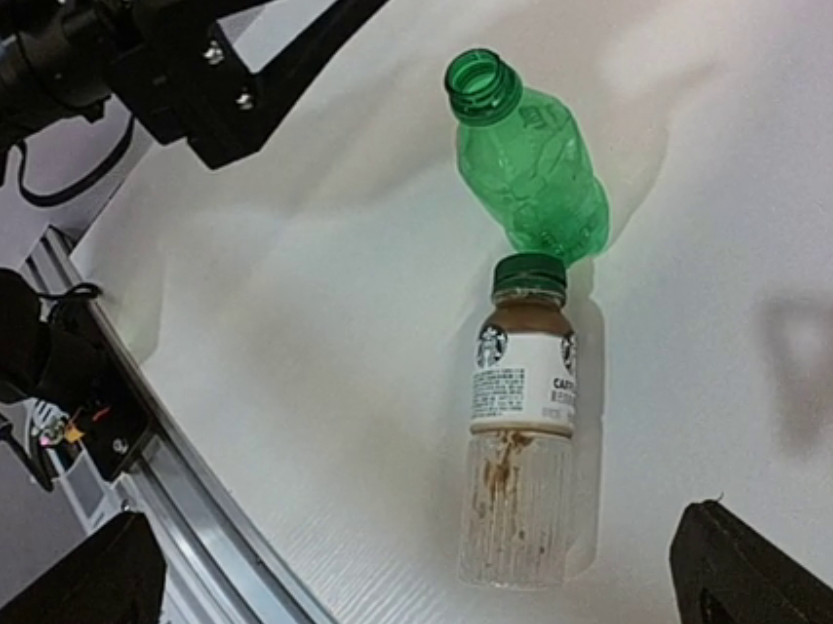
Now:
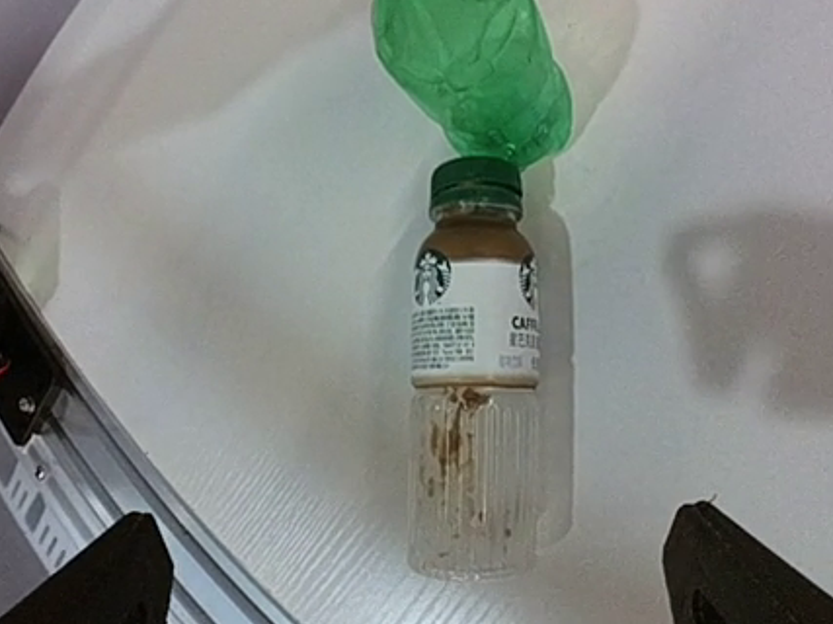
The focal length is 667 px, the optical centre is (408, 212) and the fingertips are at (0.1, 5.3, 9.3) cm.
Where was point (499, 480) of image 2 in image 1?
[537, 507]
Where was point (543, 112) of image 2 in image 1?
[584, 219]
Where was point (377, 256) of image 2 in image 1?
[446, 330]
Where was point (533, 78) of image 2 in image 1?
[577, 192]
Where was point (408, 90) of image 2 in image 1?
[481, 198]
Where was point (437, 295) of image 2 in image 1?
[496, 359]
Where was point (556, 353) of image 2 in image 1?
[589, 412]
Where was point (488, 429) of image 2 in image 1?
[531, 466]
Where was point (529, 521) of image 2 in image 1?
[561, 543]
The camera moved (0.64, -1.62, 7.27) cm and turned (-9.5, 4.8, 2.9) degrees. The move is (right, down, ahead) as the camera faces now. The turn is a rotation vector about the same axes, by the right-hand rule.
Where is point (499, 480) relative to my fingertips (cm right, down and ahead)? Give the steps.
Same point in image 1: (537, 507)
Lens distortion: too large to triangulate
Depth by eye ≈ 23.4 cm
Right of the camera ≈ 3.4 cm
Down from the camera ≈ 10.0 cm
From the fingertips = (right, down, depth) - fingertips = (3.4, 10.0, 23.4) - (0.1, 5.3, 9.3) = (3.3, 4.7, 14.1) cm
Would the fingertips close on that exact spot? no
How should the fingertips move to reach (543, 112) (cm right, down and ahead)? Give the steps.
Same point in image 1: (584, 219)
Lens distortion: too large to triangulate
Depth by eye ≈ 27.0 cm
Right of the camera = (x - centre x) · depth / focal length = (543 - 408) · 27.0 / 667 = 5.5 cm
Down from the camera = (y - centre y) · depth / focal length = (112 - 212) · 27.0 / 667 = -4.0 cm
From the fingertips = (right, down, depth) - fingertips = (5.5, -4.0, 27.0) - (0.1, 5.3, 9.3) = (5.4, -9.3, 17.7) cm
Would the fingertips close on that exact spot? no
